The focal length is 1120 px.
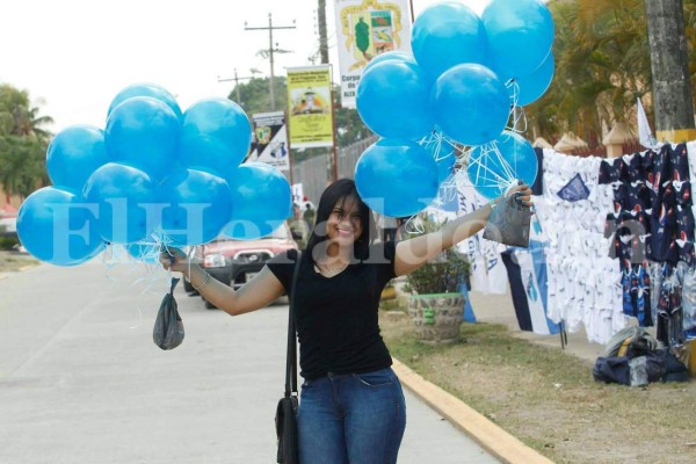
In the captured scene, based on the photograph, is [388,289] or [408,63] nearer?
[408,63]

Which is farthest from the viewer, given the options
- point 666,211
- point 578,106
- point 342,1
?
point 578,106

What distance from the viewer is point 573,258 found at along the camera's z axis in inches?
424

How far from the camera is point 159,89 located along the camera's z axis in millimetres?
4652

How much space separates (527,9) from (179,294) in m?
19.4

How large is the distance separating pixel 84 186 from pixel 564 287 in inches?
288

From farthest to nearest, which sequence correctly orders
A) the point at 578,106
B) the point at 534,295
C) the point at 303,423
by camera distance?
1. the point at 578,106
2. the point at 534,295
3. the point at 303,423

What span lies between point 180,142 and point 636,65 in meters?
14.3

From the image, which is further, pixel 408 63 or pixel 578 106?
pixel 578 106

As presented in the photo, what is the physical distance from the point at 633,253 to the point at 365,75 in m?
5.37

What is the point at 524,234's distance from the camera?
434 cm

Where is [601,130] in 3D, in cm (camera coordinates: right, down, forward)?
(537, -215, 2375)

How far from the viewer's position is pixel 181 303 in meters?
20.7

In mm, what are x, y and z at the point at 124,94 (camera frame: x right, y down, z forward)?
(-938, -578, 4715)

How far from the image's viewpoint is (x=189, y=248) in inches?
178

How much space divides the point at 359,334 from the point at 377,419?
12.9 inches

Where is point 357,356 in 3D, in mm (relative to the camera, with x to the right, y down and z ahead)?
(37, 474, 4266)

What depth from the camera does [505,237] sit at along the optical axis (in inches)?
171

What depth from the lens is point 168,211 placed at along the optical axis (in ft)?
14.1

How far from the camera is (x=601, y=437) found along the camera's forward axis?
7355mm

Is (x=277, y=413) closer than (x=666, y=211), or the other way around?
(x=277, y=413)

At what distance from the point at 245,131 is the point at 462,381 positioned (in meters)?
5.93

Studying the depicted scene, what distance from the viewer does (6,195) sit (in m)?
75.8
